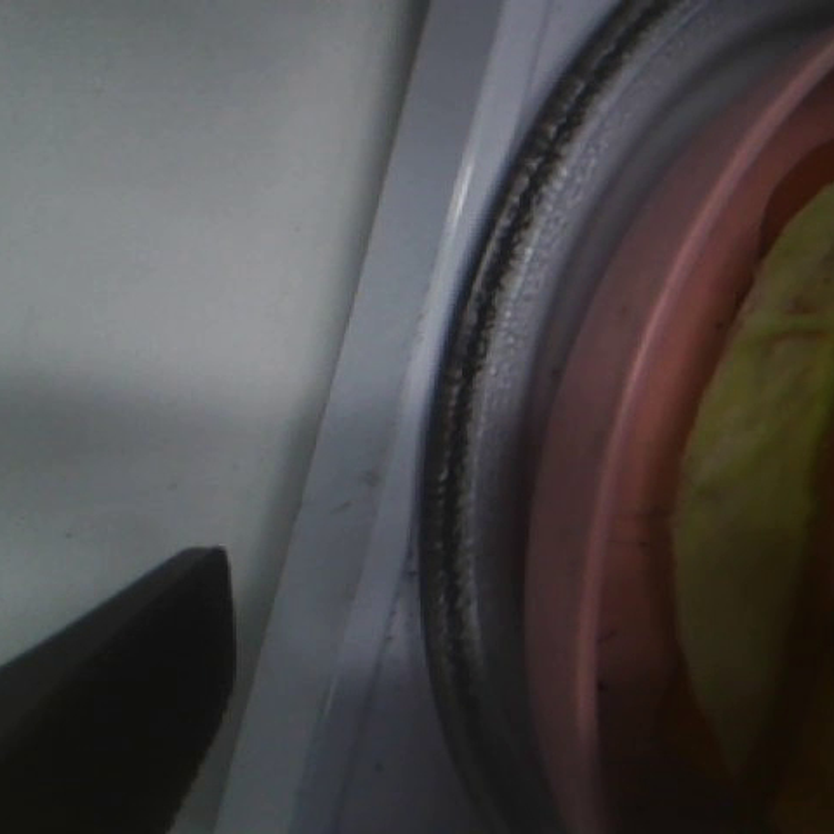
Q1. Compute the distance along the gripper's forward axis from the finger tips to the pink plate @ x=593, y=520.
A1. Around 10 millimeters to go.

Q2. The sandwich @ x=774, y=400: lateral and vertical shift needed to align the TCP?
A2. The move is 45 millimeters right and 11 millimeters up.

Q3. What lateral offset do the fingertips have to make up to be aligned with the pink plate @ x=593, y=520?
A3. Maybe 8 millimeters right.

Q4. How far up or down in the gripper frame must the TCP shift to be aligned with the pink plate @ x=593, y=520?
A4. Offset is 8 millimeters up.

